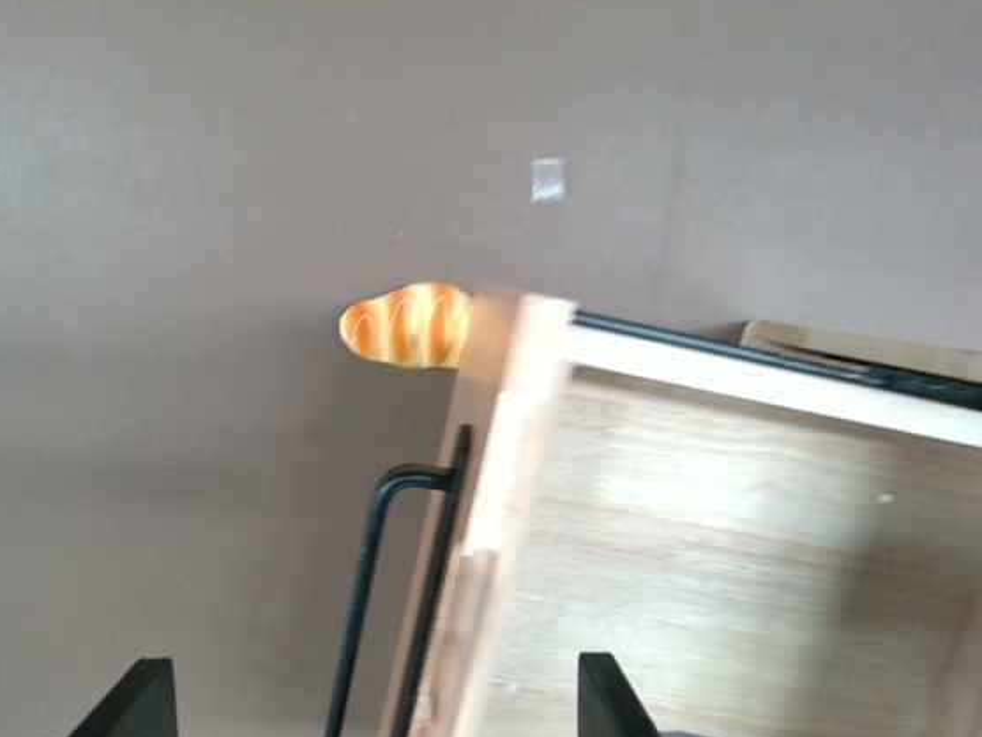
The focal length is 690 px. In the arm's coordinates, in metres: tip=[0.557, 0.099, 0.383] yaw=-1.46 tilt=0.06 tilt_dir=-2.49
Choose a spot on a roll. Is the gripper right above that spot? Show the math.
Roll: pixel (407, 324)
Spot straight below the gripper: (381, 481)
Gap right in the image ≈ 0.015 m
Gap up in the image ≈ 0.044 m
Image right, in the arm's axes = (cos(yaw), sin(yaw)) = (cos(-1.46), sin(-1.46)) = (0.111, -0.994)
Image up, in the arm's axes = (-sin(yaw), cos(yaw)) = (0.994, 0.111)
Move = gap right × image right + gap up × image up = 0.015 × (0.111, -0.994) + 0.044 × (0.994, 0.111) = (0.045, -0.010) m
Target = tip + move = (0.557, 0.099) + (0.045, -0.010) = (0.602, 0.089) m
Distance to move = √(0.045² + (-0.010)²) = 0.046 m
Lined up (within 0.02 m)? 0.046 ≥ 0.02, so no
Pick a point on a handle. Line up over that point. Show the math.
Handle: pixel (352, 638)
Spot straight below the gripper: (381, 481)
Gap right in the image ≈ -0.014 m
Gap up in the image ≈ -0.073 m
Image right, in the arm's axes = (cos(yaw), sin(yaw)) = (cos(-1.46), sin(-1.46)) = (0.111, -0.994)
Image up, in the arm's axes = (-sin(yaw), cos(yaw)) = (0.994, 0.111)
Move = gap right × image right + gap up × image up = -0.014 × (0.111, -0.994) + (-0.073) × (0.994, 0.111) = (-0.074, 0.006) m
Target = tip + move = (0.557, 0.099) + (-0.074, 0.006) = (0.483, 0.105) m
Distance to move = √((-0.074)² + 0.006²) = 0.074 m
Already lined up (within 0.02 m)? 0.074 ≥ 0.02, so no
